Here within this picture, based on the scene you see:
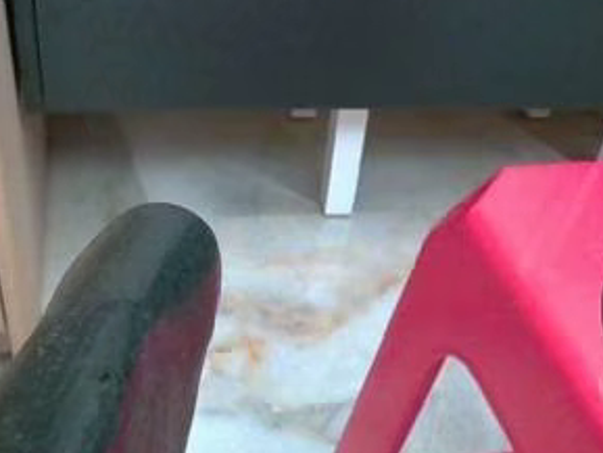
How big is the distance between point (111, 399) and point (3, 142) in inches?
27.30

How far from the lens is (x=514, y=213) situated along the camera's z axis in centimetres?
40.0

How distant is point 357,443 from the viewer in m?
0.553

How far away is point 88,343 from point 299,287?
95.3 centimetres

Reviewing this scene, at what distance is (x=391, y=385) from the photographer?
49.7 cm

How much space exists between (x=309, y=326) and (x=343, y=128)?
251mm

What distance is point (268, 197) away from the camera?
116.4cm

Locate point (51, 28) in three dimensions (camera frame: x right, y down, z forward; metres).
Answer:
(-0.230, -0.183, 0.797)

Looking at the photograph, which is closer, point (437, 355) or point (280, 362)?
point (437, 355)

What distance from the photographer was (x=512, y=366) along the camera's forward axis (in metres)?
0.364

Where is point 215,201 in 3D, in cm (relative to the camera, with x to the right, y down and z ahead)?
(-11.3, -3.3, 114.3)

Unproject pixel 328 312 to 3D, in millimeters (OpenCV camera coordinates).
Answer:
(32, 101, 995)

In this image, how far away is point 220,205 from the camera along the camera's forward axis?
113.5 centimetres

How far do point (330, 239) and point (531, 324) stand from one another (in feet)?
2.475

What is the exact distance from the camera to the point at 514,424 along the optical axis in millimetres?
361

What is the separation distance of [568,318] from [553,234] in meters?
0.058

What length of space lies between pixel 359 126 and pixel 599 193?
0.643 metres

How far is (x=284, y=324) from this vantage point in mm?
972

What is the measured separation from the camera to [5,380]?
0.227ft
